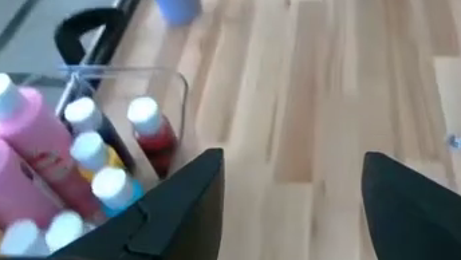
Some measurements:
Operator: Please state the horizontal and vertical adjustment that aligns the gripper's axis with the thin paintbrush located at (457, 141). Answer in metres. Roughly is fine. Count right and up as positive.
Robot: +0.18, -0.13
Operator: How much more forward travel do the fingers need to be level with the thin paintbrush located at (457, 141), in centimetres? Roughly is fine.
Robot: 29
